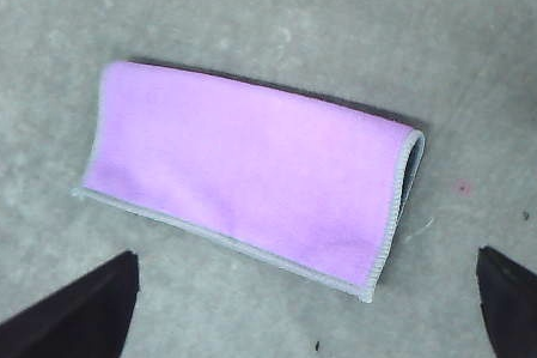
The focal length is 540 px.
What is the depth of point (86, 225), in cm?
42.8
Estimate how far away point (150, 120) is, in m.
0.402
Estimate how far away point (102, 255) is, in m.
0.418
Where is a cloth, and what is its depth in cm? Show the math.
Position in the image: (249, 170)
Edges: (218, 242), (273, 85)
Size in the image = √((273 − 218)² + (242 − 85)²) = 166 px
True size ≈ 11.4 cm
Distance = focal length × true size ÷ size in the image = 540 × 11.4 ÷ 166 = 37.1 cm
